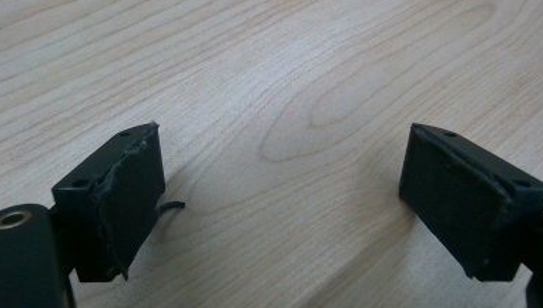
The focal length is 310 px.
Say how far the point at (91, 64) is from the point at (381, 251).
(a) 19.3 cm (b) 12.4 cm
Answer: b
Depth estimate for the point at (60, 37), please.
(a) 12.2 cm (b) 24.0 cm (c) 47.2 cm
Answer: a
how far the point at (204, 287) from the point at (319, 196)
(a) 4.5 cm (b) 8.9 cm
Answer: a
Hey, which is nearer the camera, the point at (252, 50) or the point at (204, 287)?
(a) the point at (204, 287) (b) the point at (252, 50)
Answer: a
